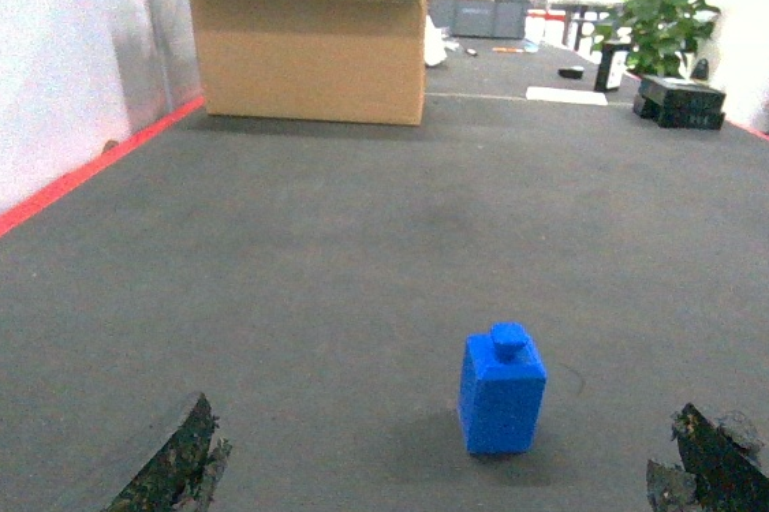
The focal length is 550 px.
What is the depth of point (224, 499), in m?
0.34
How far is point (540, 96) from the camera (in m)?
1.52
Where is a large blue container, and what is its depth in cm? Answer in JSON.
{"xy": [504, 376], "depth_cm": 34.7}
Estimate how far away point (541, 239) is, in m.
0.69
